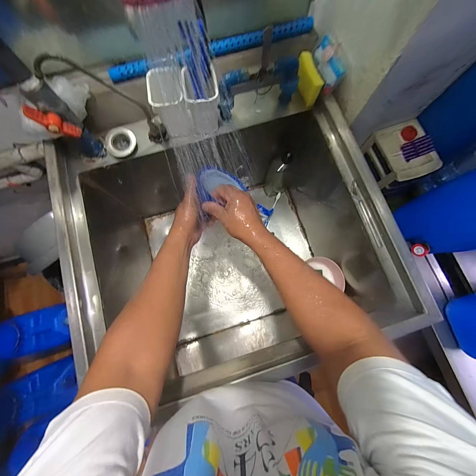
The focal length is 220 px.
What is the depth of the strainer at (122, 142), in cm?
55.0
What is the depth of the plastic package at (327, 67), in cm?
52.8
